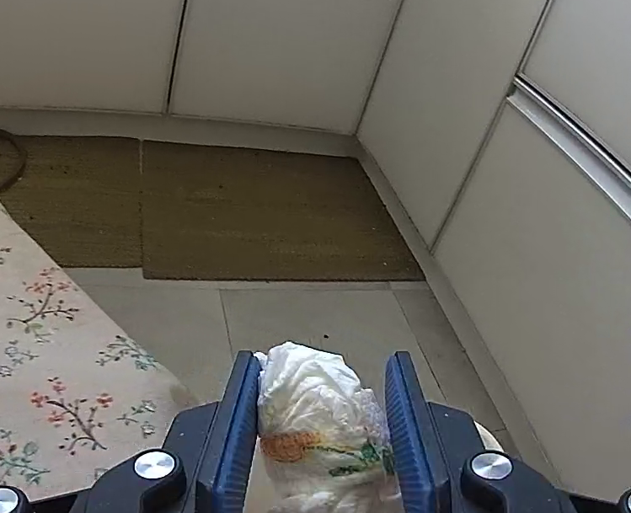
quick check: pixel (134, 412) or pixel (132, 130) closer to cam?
pixel (134, 412)
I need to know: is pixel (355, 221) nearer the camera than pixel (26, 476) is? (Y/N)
N
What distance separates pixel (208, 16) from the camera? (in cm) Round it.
85 cm
